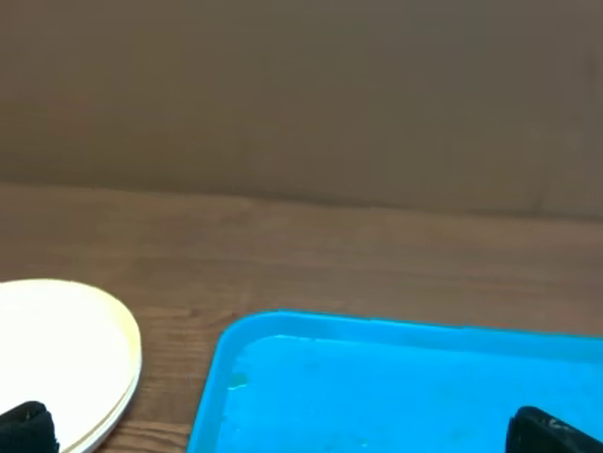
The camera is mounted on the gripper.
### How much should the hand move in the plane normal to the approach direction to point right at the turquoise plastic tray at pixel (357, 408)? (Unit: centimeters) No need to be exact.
The in-plane displacement from the gripper axis to the turquoise plastic tray at pixel (357, 408) amounts to 5 cm right and 15 cm down.

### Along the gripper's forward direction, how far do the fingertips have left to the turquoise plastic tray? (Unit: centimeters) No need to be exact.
For the fingertips to be even with the turquoise plastic tray, the arm must advance 17 cm.

